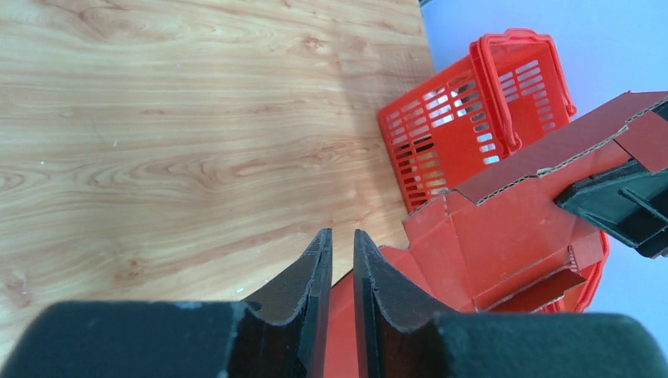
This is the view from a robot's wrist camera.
**Please compute the straight-line distance between the point at [114, 219] and the point at [377, 280]. In centimeters, please.**
Approx. 37.3 centimetres.

**Please compute the straight-line distance between the point at [31, 152] and the point at [302, 227]. In centimeters, please.**
Approx. 31.4 centimetres.

**Please compute the straight-line distance between the point at [463, 247] and the point at [25, 104]. In centimeters, please.**
Approx. 41.1 centimetres.

**I need to know which of the point at [377, 280] and the point at [496, 150] is farther from the camera.**
The point at [496, 150].

**Which has the larger distance to the camera, the point at [31, 152] or the point at [302, 227]?**
The point at [302, 227].

**What's the distance to the point at [25, 104] from the camera position? In centimeters, please.**
Approx. 34.7 centimetres.

**Can you tell how far the point at [114, 219] is from the camera? In centimeters, please.**
Approx. 37.7 centimetres.

